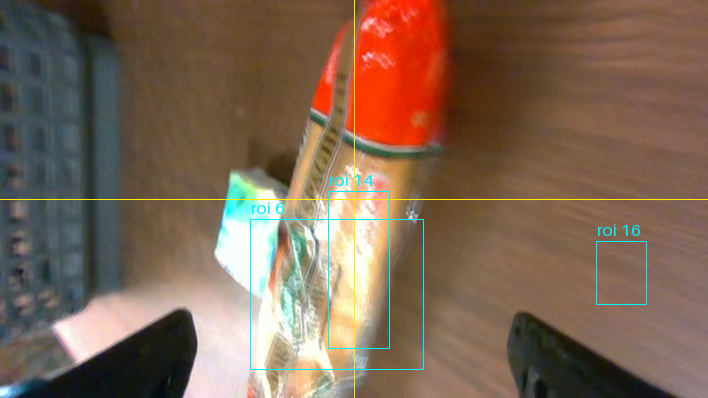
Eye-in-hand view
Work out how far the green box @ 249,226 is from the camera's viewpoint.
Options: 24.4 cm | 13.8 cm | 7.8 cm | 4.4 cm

24.4 cm

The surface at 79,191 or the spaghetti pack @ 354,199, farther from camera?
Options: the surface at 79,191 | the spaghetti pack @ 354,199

the surface at 79,191

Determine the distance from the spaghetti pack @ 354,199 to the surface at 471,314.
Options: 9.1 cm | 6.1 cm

9.1 cm

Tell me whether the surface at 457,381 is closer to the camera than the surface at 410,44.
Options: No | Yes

No

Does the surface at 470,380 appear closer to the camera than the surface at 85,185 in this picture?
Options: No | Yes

Yes

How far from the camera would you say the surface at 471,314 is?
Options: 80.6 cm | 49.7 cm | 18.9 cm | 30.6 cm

18.9 cm

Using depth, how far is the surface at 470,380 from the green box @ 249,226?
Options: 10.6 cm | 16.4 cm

16.4 cm

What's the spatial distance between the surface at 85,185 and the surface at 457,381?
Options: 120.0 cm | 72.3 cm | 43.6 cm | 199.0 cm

43.6 cm

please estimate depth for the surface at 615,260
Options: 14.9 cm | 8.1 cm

14.9 cm

